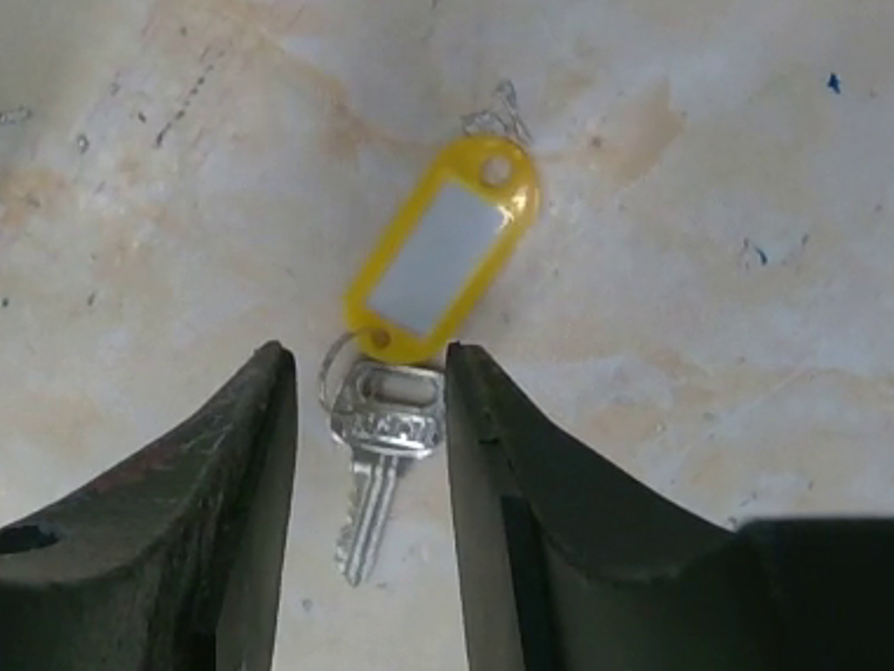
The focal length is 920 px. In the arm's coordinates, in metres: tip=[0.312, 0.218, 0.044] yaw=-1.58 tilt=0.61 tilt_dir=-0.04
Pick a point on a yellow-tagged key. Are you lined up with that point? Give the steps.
Yellow-tagged key: at (449, 242)
Spot straight below the gripper: (374, 298)
Gap right in the image: about 0.014 m
Gap up in the image: about 0.011 m
Image right, in the arm's axes = (cos(yaw), sin(yaw)) = (cos(-1.58), sin(-1.58)) = (-0.009, -1.000)
Image up, in the arm's axes = (-sin(yaw), cos(yaw)) = (1.000, -0.009)
Move = gap right * image right + gap up * image up = 0.014 * (-0.009, -1.000) + 0.011 * (1.000, -0.009) = (0.011, -0.014) m
Goal = tip + move = (0.312, 0.218) + (0.011, -0.014) = (0.323, 0.204) m
Distance to move = sqrt(0.011^2 + (-0.014)^2) = 0.018 m
Lined up (within 0.02 m)? 0.018 < 0.02, so yes
